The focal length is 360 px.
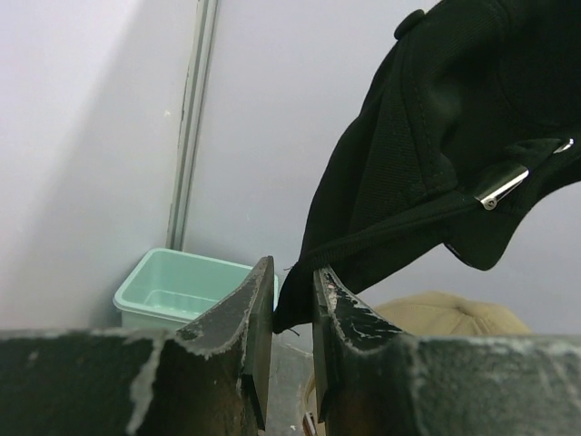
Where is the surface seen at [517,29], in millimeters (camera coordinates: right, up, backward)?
(85, 72, -134)

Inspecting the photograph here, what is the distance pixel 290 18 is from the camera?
667mm

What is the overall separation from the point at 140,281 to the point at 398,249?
2.197 feet

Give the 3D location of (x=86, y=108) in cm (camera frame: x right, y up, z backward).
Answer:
(-28.7, 14.9, -48.1)

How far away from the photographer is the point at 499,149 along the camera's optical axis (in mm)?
146

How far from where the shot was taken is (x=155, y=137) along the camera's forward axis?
66.8cm

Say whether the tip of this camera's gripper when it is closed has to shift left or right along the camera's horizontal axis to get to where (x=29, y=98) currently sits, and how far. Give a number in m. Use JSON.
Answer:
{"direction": "left", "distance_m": 0.300}

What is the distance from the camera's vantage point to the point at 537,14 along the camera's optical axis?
0.133 meters

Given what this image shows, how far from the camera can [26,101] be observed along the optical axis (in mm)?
395

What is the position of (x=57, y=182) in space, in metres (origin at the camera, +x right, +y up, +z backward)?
(-0.319, 0.047, -0.468)

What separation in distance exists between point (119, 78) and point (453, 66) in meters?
0.531

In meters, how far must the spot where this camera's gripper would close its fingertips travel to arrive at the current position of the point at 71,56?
0.454

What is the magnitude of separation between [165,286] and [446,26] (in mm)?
806

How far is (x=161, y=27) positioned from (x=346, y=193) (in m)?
0.592

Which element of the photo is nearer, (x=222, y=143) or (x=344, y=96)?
(x=344, y=96)

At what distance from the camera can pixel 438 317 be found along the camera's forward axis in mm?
237

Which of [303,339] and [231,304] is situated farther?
[303,339]

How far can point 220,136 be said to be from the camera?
765 millimetres

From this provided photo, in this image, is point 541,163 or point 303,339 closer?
point 541,163

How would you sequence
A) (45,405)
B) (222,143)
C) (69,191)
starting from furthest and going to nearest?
(222,143) → (69,191) → (45,405)

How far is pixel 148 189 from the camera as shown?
2.276ft

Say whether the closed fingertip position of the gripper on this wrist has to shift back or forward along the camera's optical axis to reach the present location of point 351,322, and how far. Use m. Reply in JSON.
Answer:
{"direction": "back", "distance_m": 0.067}

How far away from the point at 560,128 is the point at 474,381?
0.506ft

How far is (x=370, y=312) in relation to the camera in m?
0.090

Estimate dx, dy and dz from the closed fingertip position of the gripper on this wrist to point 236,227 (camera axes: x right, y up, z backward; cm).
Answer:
(-13.6, -0.4, -67.4)

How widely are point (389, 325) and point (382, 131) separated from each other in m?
0.080

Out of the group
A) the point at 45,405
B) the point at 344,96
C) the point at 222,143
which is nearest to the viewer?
the point at 45,405
